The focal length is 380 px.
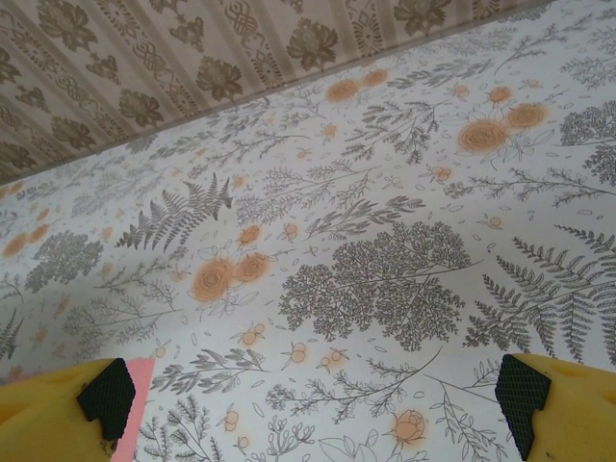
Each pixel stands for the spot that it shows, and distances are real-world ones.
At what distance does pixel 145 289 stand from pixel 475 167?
0.339 metres

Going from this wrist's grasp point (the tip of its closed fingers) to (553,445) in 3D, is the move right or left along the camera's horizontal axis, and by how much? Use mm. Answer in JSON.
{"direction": "right", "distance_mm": 47}

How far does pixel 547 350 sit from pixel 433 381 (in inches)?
2.83

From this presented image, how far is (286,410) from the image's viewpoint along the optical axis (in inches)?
10.53

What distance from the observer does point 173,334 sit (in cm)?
34.1

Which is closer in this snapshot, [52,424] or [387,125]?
[52,424]

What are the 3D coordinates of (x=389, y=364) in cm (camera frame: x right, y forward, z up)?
(5.4, 26.0, -9.3)

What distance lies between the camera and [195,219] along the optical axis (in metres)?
0.417

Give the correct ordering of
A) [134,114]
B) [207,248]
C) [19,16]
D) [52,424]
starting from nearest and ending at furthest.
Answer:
1. [52,424]
2. [207,248]
3. [19,16]
4. [134,114]

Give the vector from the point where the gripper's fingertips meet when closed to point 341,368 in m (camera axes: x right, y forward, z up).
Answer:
(0.021, 0.177, -0.063)

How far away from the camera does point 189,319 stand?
0.344 m

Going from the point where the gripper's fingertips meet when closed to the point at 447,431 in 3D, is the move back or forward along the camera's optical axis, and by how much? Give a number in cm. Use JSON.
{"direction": "forward", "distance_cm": 13.3}

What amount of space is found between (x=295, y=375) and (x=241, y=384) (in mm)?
46

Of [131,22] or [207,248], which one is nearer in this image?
[207,248]

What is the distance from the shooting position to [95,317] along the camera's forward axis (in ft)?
1.280

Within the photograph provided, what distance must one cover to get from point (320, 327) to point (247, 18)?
0.386 meters

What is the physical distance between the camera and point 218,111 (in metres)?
0.550

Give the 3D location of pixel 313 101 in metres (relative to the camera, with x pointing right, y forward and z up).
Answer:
(0.003, 0.459, 0.158)

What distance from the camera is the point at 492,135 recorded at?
13.19 inches

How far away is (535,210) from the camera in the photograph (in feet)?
0.927

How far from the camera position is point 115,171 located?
1.767 feet

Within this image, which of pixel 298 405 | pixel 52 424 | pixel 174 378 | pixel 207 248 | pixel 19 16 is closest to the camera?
pixel 52 424

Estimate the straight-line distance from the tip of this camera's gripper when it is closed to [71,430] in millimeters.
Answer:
52

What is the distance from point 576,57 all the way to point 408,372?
0.332 meters

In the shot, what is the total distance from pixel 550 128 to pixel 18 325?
1.922 feet

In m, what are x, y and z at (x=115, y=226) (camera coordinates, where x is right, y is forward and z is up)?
(-0.242, 0.464, 0.005)
